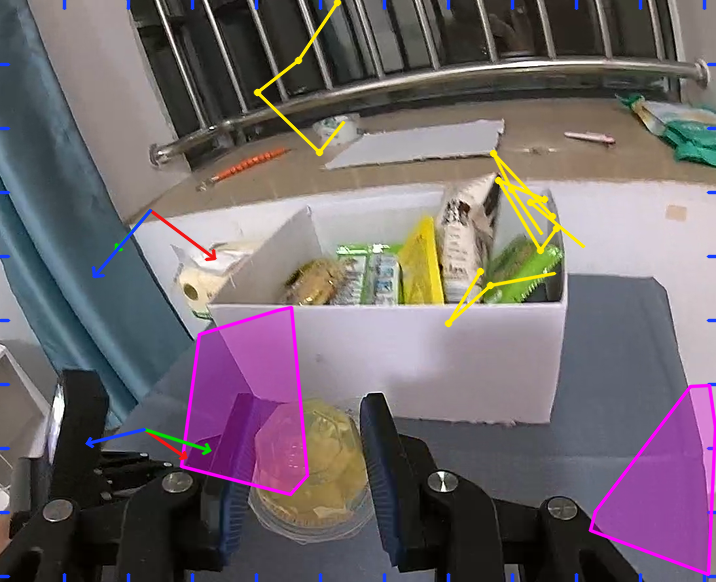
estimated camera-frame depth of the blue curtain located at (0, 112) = 40.3 centimeters
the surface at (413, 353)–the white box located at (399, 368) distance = 1.9 centimeters
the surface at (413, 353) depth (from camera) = 28.3 centimeters
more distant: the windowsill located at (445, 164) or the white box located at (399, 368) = The windowsill
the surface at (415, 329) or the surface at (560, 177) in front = The surface at (415, 329)
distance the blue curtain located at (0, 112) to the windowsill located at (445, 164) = 69.3 centimeters
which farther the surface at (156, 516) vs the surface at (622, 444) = The surface at (622, 444)
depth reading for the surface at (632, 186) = 35.8 centimeters
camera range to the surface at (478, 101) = 83.6 centimeters
